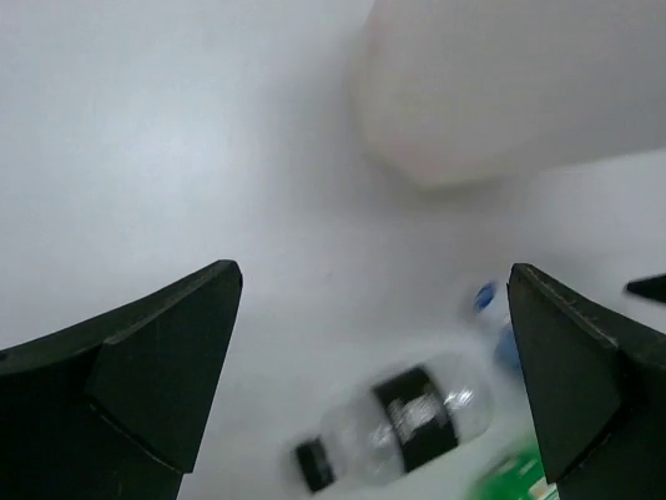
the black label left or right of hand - Right
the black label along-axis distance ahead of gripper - 3 cm
